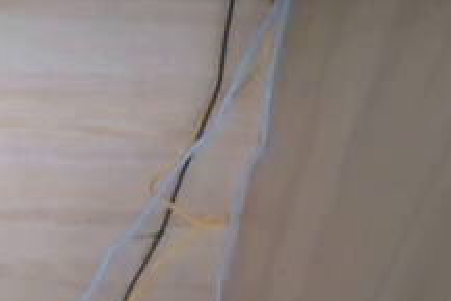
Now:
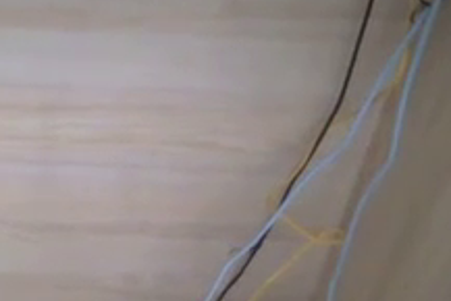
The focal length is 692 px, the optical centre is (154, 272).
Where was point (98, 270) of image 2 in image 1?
[4, 256]
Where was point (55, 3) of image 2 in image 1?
out of view
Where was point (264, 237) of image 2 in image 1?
[165, 223]
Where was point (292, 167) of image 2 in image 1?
[181, 151]
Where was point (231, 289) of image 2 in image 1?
[141, 276]
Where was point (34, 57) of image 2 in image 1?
out of view
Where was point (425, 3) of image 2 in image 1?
out of view
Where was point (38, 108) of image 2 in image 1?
out of view
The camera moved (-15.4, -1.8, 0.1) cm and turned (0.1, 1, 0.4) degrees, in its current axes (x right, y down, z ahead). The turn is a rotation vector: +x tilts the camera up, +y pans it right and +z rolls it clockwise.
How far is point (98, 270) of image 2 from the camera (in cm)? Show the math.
Same point in image 1: (4, 256)
Lens distortion: small
Without the rotation = (4, 256) rotated by (-0.1, -1, -0.4) degrees = (-9, 258)
Disparity in x = -9 − 98 = -107 px
Pixels from centre = -9 − 154 = -163 px
Depth = (focal length × move right − pixels from centre × move ahead) / disparity = (692 × (-15.4) − (-163) × 0.1) / (-107) = (-10656.8 − (-16.3)) / (-107) = -10640.5 / (-107) = 99.4 cm
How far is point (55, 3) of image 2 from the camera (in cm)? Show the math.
Same point in image 1: out of view, so can't triangulate
Depth by eye ≈ 70.4 cm
